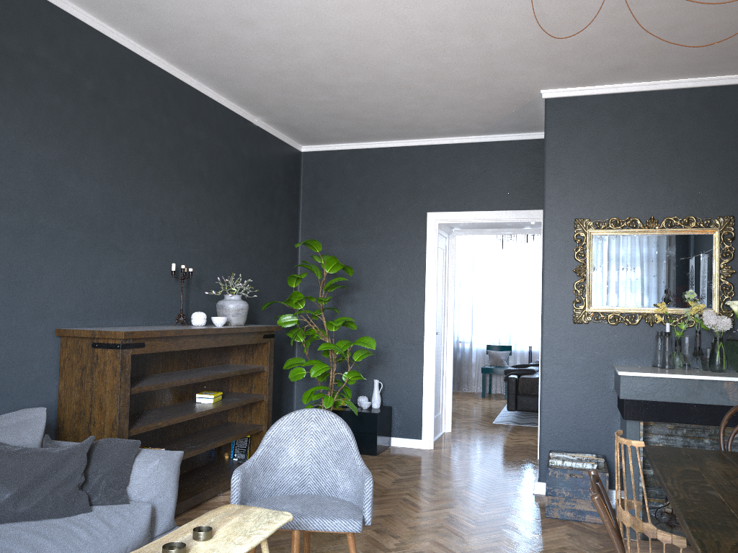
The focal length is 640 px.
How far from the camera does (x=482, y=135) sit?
6072 mm

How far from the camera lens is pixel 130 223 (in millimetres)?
4130

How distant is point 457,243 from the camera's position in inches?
424

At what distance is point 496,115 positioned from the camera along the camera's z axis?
5439mm

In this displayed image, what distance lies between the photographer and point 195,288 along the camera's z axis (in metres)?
4.84

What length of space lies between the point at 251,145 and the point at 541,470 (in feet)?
11.8

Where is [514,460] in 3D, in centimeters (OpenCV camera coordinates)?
(130, 156, 573)

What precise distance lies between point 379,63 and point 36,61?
2097 mm

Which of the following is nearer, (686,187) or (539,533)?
(539,533)

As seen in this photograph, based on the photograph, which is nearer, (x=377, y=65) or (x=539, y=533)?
(x=539, y=533)

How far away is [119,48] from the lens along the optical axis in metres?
4.01

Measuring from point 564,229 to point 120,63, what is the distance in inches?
128

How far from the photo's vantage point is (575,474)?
4.14 metres

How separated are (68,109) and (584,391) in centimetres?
385

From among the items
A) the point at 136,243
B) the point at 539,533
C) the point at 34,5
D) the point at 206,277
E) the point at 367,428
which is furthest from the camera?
the point at 367,428

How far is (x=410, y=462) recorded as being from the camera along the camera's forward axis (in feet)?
18.2

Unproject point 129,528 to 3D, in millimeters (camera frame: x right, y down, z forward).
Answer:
(-1028, 1037, 2742)

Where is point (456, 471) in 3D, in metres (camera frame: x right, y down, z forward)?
(0.72, 1.53, 5.29)

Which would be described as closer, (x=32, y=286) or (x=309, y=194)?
(x=32, y=286)

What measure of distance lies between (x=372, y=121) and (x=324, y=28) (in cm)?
189

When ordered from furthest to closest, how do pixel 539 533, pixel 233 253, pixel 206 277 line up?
pixel 233 253 > pixel 206 277 > pixel 539 533

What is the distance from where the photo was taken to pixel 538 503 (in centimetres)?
444

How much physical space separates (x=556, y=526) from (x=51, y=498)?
2.88 meters
